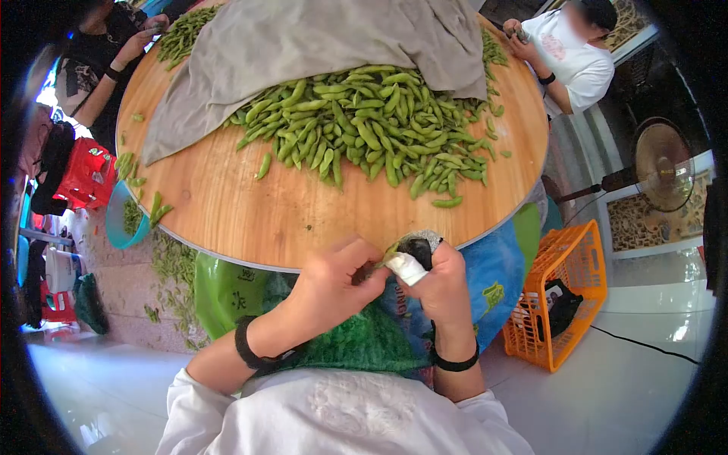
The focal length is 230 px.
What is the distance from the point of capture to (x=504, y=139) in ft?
1.180

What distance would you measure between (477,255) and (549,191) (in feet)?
4.027

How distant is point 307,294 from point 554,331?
74.4cm

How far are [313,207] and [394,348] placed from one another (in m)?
0.220

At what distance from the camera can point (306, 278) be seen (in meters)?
0.206

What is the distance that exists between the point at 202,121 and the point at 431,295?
402 mm

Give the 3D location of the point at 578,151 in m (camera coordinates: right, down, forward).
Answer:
(1.535, -0.617, 1.055)

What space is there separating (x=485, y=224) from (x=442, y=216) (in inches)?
3.08

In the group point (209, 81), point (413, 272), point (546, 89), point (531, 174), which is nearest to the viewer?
point (413, 272)

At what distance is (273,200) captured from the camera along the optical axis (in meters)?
0.275

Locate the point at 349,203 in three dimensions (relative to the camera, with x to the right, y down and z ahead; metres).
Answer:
(-0.021, -0.044, 0.295)

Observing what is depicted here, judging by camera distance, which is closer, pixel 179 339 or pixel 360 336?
pixel 360 336

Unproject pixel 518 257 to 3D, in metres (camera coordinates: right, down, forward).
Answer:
(0.308, 0.042, 0.399)

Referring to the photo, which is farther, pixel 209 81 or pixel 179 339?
pixel 179 339

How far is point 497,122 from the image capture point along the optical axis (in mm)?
364

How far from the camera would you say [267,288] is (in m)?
0.381

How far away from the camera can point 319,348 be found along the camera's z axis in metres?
0.280

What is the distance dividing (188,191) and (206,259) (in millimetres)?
131

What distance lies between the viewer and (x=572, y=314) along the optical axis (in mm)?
501

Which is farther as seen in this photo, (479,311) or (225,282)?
(479,311)

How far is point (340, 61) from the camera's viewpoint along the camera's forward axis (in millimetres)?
223

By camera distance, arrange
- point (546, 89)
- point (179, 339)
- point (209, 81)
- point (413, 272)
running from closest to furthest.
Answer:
point (413, 272) < point (209, 81) < point (546, 89) < point (179, 339)

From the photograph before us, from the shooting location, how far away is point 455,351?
257 millimetres
